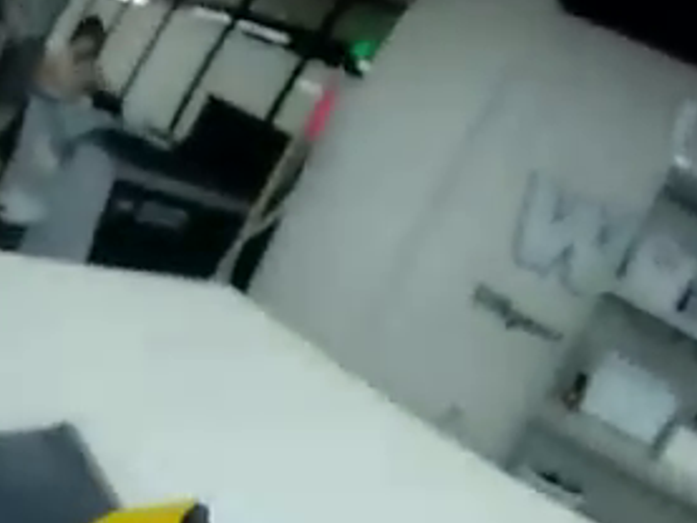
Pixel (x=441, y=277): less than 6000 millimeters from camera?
Yes.
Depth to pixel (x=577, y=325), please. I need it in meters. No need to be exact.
Approx. 1.89 meters.
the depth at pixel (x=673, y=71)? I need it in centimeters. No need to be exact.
Approx. 239 centimeters.
